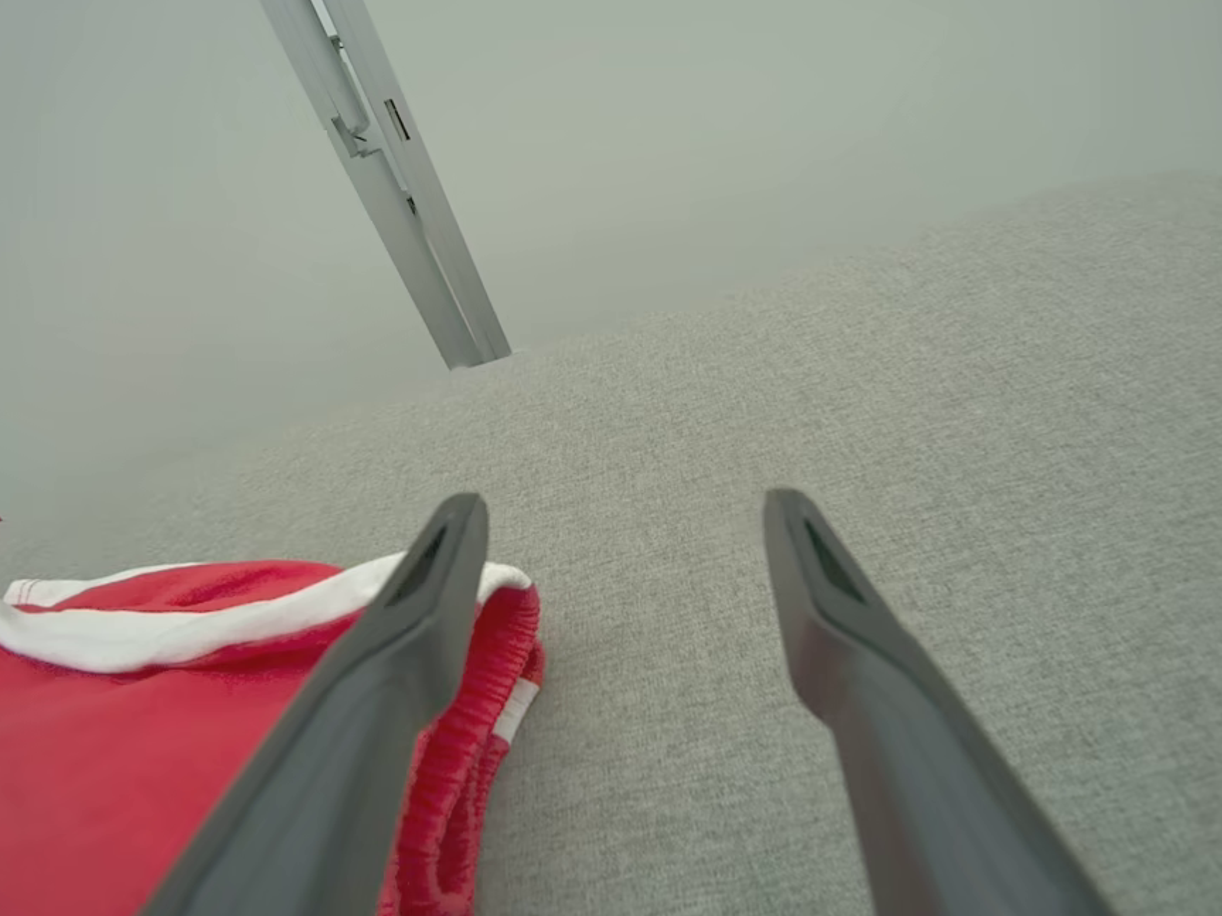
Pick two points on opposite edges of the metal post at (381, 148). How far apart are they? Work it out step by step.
Real span ≈ 7.8 cm
Edge pixels: (344, 164), (420, 132)
Span in pixels = √((420 - 344)² + (164 - 132)²) = 82 px
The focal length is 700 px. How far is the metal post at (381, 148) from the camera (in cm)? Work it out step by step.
Distance = focal length × real span / span in pixels = 700 × 7.8 / 82 = 66.6 cm
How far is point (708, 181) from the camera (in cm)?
65.3
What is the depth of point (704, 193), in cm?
65.8
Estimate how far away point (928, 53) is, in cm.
59.7
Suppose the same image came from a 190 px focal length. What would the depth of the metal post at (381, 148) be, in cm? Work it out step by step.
Distance = focal length × real span / span in pixels = 190 × 7.8 / 82 = 18.1 cm
